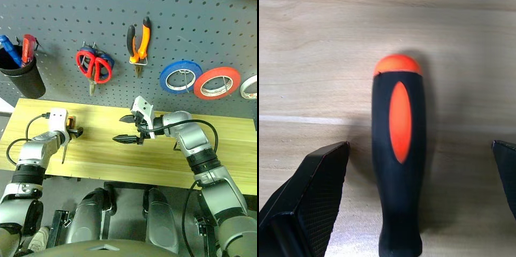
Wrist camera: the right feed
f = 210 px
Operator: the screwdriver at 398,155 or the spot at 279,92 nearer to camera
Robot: the screwdriver at 398,155
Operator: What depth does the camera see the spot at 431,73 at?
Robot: 11 cm
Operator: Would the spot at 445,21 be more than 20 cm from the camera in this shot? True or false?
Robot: false
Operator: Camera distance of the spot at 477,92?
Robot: 11 cm
